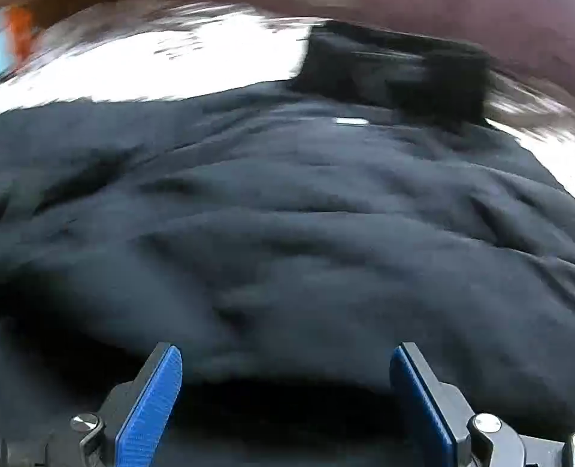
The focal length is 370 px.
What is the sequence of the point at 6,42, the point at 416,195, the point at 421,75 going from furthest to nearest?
the point at 6,42
the point at 421,75
the point at 416,195

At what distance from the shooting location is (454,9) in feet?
2.709

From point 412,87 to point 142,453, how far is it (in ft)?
1.270

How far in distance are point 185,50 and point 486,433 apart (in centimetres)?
70.3

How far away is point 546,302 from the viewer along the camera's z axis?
0.186 metres

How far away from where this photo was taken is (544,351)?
0.164 metres

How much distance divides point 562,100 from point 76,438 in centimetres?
110.1

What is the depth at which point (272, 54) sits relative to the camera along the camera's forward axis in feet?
2.215

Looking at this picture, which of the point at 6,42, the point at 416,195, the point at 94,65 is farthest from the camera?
the point at 6,42

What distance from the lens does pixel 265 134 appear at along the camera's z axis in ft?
1.088

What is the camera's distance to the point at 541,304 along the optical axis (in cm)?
18.3

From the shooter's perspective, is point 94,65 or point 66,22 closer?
point 94,65

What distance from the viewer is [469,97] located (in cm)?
33.6

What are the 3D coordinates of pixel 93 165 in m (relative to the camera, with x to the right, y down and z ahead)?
(-0.194, -0.071, 0.330)

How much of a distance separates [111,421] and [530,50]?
1.162 m

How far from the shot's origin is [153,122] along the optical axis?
1.347 ft

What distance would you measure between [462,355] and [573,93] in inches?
43.42

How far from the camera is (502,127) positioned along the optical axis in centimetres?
59.9

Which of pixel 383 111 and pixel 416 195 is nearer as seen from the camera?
pixel 416 195

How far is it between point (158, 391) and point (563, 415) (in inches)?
8.41

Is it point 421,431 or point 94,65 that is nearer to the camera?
point 421,431

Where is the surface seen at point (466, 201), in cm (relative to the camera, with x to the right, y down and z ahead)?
(12.4, -2.3, 23.4)

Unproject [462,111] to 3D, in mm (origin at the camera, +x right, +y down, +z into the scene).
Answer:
(185, -131, 344)
